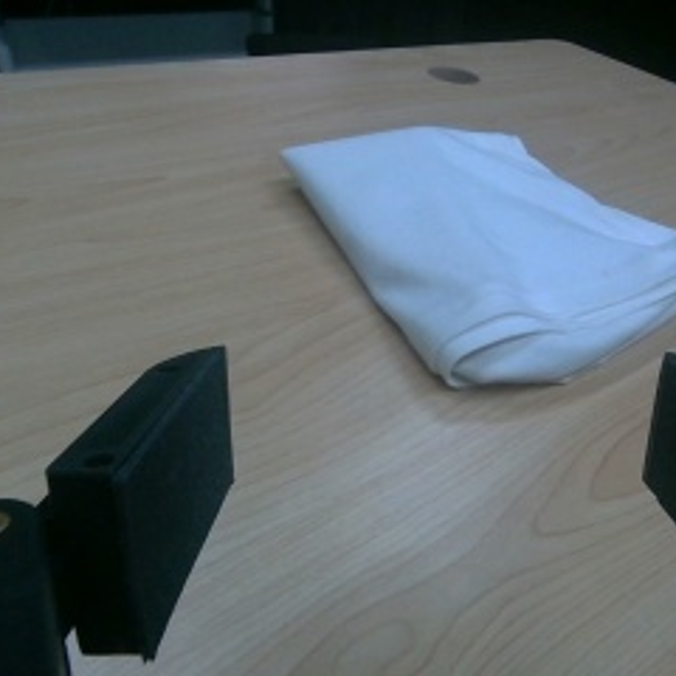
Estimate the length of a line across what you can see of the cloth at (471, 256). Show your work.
Actual span ≈ 18.6 cm
Opposite edges: (301, 192), (654, 326)
Span in pixels = √((654 - 301)² + (326 - 192)²) = 378 px
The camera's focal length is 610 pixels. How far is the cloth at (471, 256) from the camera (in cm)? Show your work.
Depth = focal length × actual span / span in pixels = 610 × 18.6 / 378 = 30.0 cm
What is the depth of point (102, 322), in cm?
24.7
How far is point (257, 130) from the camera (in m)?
0.42
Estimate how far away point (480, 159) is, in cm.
35.0
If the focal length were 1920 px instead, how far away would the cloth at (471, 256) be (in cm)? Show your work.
Depth = focal length × actual span / span in pixels = 1920 × 18.6 / 378 = 94.5 cm
